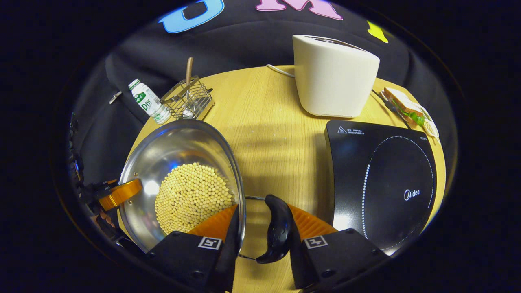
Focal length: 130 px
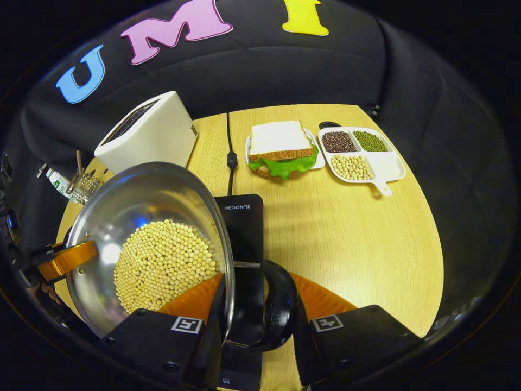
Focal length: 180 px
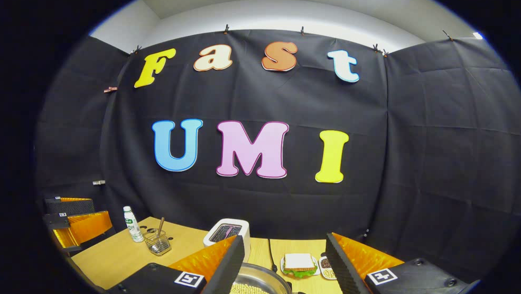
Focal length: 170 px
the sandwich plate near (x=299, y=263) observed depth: 44.4 centimetres
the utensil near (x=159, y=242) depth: 52.8 centimetres
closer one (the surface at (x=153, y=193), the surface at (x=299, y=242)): The surface at (x=299, y=242)
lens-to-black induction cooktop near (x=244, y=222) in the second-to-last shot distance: 20.1 centimetres
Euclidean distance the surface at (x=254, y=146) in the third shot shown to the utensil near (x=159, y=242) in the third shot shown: 72.3 centimetres
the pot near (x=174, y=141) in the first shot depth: 19.8 centimetres
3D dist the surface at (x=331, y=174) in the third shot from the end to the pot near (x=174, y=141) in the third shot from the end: 25.1 centimetres
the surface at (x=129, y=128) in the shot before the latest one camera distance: 23.5 centimetres
